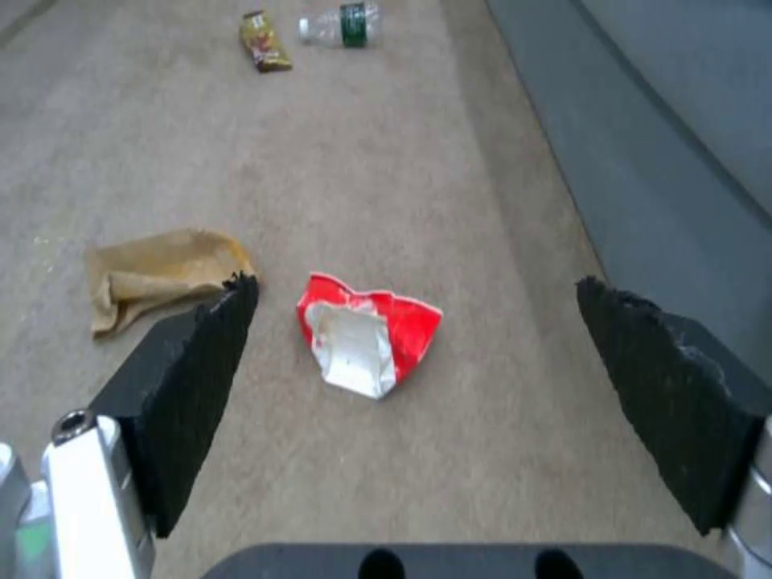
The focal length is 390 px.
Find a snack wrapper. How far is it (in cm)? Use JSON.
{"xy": [258, 37], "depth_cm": 83.2}
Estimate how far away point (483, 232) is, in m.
0.55
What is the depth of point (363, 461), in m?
0.37
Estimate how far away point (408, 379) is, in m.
0.42
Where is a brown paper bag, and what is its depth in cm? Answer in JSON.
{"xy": [137, 276], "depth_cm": 42.1}
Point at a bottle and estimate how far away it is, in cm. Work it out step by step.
Pixel: (352, 26)
Edges: (298, 24), (380, 24)
Apparent size = 380 − 298 = 82 px
Real size ≈ 17.7 cm
Depth = focal length × real size ÷ apparent size = 390 × 17.7 ÷ 82 = 84.2 cm
